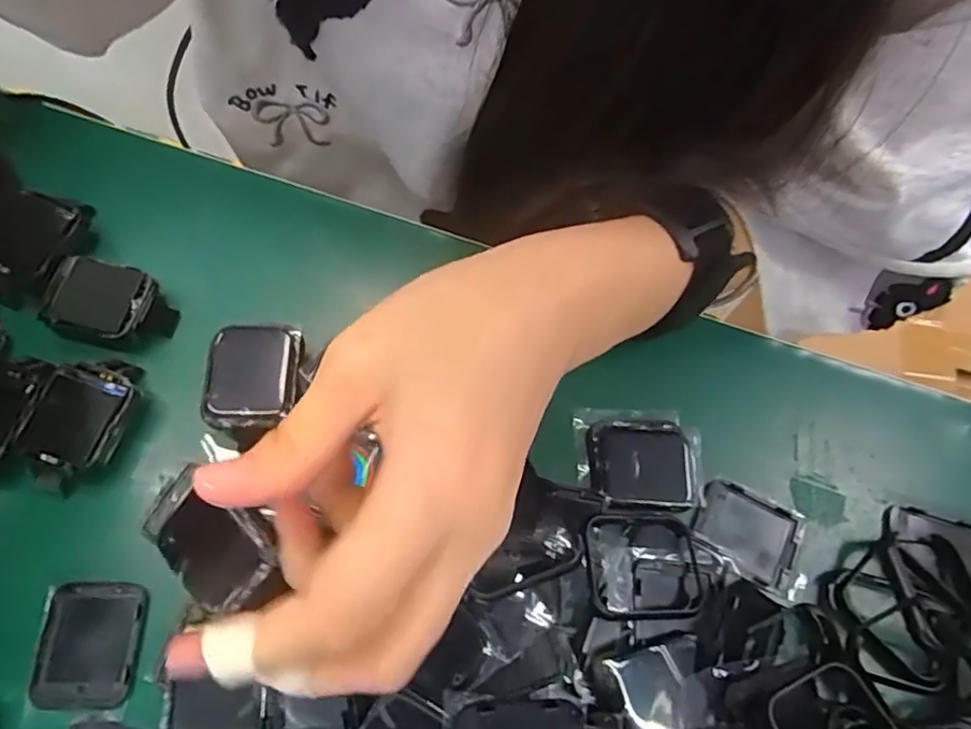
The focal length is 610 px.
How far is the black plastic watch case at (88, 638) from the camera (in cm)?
21.5
